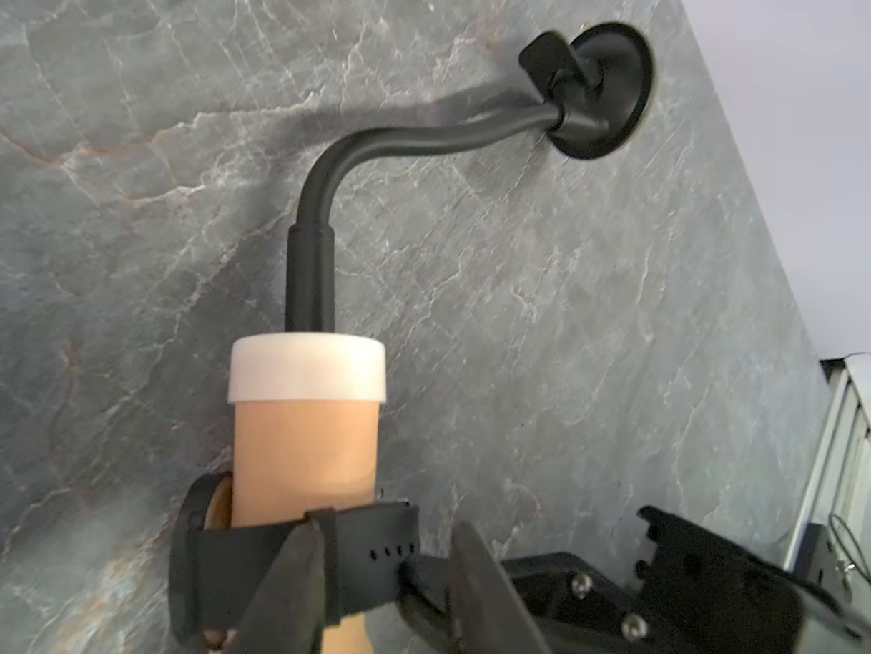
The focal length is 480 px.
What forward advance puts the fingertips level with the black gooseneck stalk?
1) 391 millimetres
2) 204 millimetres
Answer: 2
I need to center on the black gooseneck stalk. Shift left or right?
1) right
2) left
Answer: 1
